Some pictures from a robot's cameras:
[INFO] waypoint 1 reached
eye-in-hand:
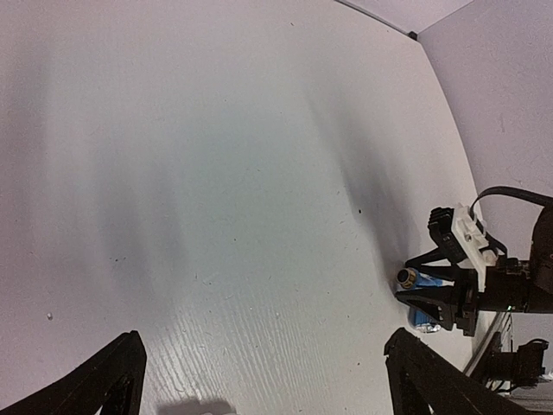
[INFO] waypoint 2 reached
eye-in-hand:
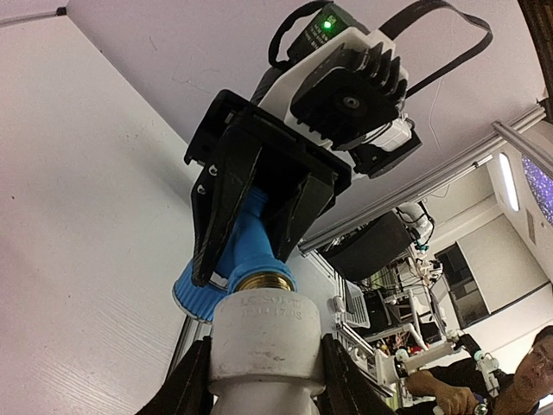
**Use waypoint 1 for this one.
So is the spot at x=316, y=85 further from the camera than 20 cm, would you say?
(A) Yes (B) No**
(A)

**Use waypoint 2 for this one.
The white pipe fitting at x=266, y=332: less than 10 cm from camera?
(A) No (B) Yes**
(B)

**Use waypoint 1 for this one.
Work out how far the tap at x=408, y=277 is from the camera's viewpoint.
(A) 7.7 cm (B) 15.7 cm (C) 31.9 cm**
(C)

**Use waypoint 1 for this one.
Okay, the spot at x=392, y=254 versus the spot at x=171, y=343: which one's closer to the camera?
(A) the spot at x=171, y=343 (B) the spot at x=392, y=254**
(A)

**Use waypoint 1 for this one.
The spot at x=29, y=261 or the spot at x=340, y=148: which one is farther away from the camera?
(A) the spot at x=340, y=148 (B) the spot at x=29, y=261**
(A)

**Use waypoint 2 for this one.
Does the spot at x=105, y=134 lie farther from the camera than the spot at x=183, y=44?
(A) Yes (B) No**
(B)

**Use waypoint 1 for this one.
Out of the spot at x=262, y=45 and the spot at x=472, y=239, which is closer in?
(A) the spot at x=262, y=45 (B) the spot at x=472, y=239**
(B)

